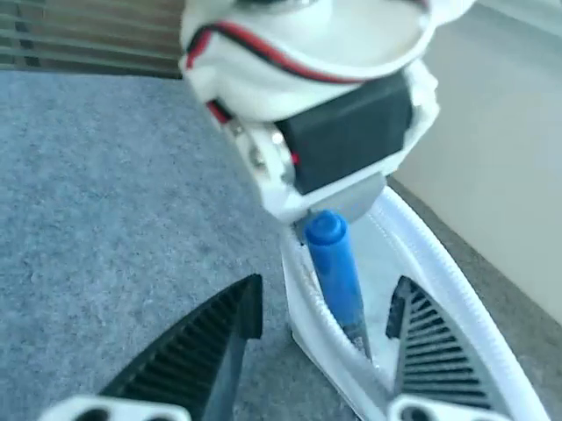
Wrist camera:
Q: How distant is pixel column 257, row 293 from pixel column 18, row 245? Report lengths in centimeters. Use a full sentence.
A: Measured in 3D, the distance from pixel column 18, row 245 to pixel column 257, row 293 is 26.6 cm.
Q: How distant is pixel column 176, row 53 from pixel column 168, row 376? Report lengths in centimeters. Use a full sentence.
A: Measured in 3D, the distance from pixel column 168, row 376 to pixel column 176, row 53 is 64.4 cm.
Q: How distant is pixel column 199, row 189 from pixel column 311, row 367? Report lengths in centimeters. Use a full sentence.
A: Measured in 3D, the distance from pixel column 311, row 367 to pixel column 199, row 189 is 21.8 cm.
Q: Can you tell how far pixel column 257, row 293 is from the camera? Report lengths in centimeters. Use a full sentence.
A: Pixel column 257, row 293 is at a depth of 12.3 cm.
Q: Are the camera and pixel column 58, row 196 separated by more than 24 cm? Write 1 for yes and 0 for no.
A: 1
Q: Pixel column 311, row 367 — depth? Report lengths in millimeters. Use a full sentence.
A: Seen from the camera, pixel column 311, row 367 lies at a depth of 294 mm.
